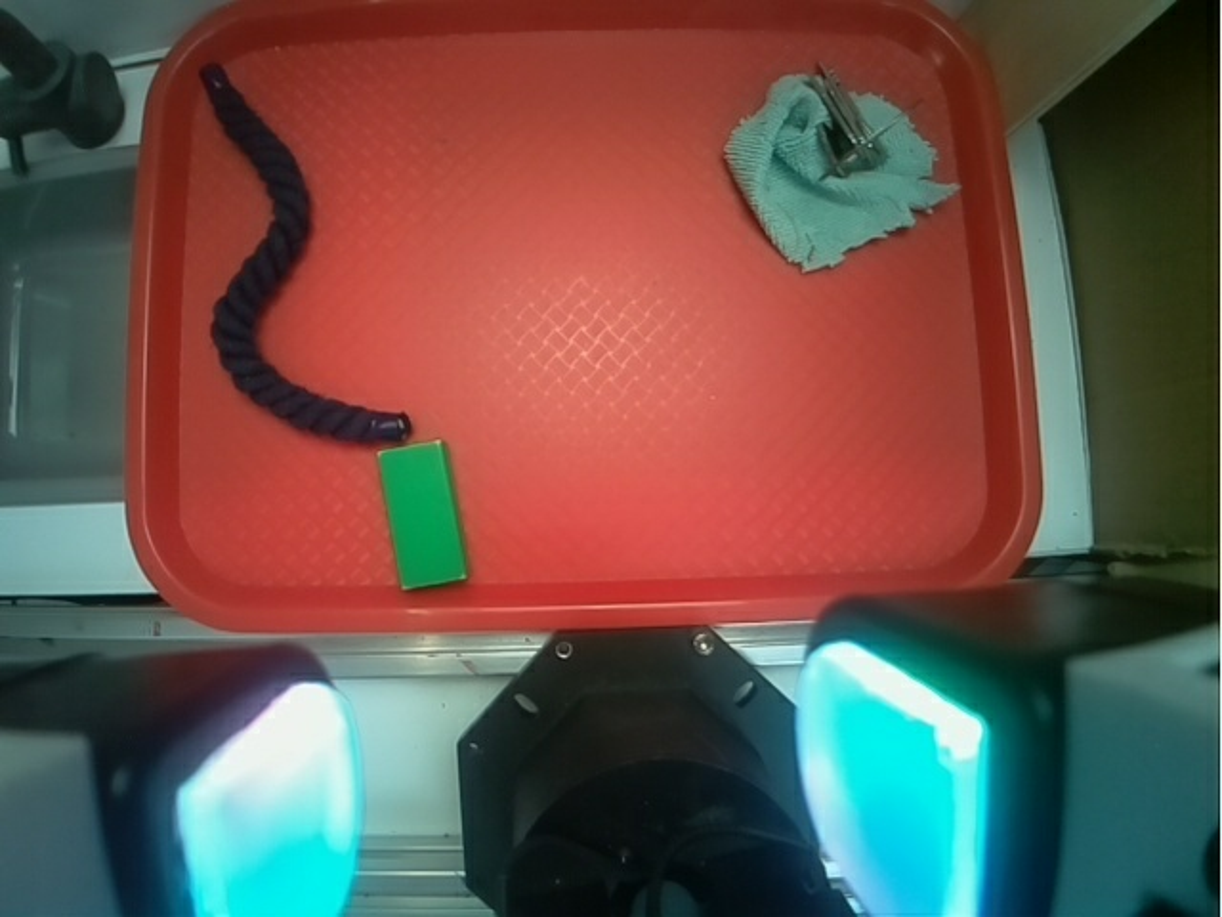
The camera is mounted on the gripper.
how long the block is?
It's about 0.061 metres long.
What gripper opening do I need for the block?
My estimate is 0.030 metres.
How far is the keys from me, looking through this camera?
0.281 metres, roughly.
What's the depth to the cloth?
Approximately 0.281 metres.
